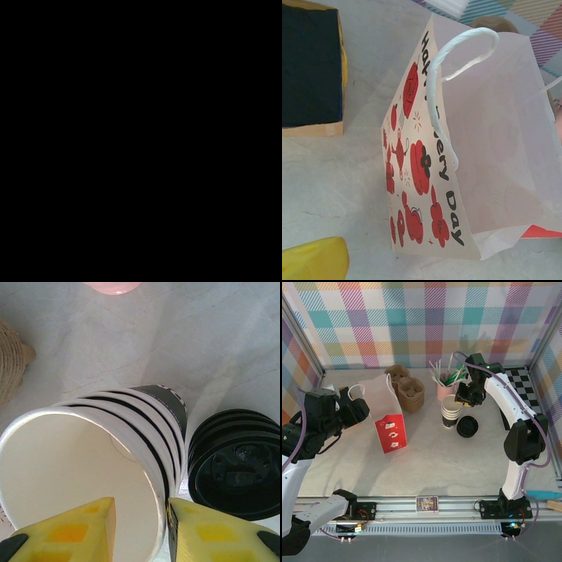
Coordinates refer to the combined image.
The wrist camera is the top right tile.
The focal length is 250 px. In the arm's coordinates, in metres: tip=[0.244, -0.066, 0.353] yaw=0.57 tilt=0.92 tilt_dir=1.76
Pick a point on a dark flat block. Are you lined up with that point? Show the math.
Dark flat block: at (296, 64)
Spot straight below the gripper: (359, 253)
Offset right in the picture ≈ -0.129 m
Offset up in the picture ≈ 0.266 m
Picture right, in the arm's axes = (cos(yaw), sin(yaw)) = (cos(0.57), sin(0.57)) = (0.842, 0.540)
Picture up, in the arm's axes = (-sin(yaw), cos(yaw)) = (-0.540, 0.842)
Move = offset right × picture right + offset up × picture up = -0.129 × (0.842, 0.540) + 0.266 × (-0.540, 0.842) = (-0.252, 0.154) m
New position = tip + move = (0.244, -0.066) + (-0.252, 0.154) = (-0.008, 0.088) m
Length of the move = √((-0.252)² + 0.154²) = 0.295 m
Lined up (within 0.02 m)? 0.295 ≥ 0.02, so no
